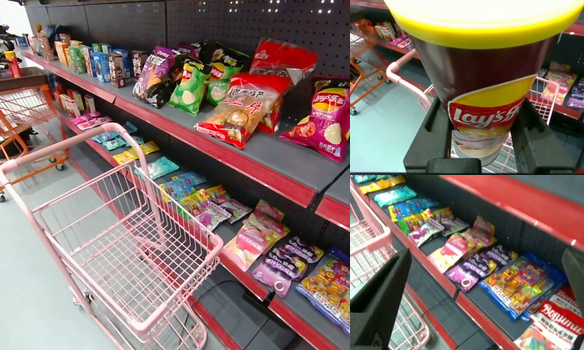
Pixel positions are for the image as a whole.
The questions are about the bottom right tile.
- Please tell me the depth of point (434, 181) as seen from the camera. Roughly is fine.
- About 1.02 m.
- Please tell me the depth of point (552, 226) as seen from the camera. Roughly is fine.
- About 0.22 m.
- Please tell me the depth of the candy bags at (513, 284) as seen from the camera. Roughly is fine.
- About 0.60 m.
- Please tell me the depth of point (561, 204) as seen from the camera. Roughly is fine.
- About 0.21 m.
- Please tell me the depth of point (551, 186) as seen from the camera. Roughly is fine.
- About 0.23 m.
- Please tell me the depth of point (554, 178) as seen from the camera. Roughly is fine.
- About 0.25 m.
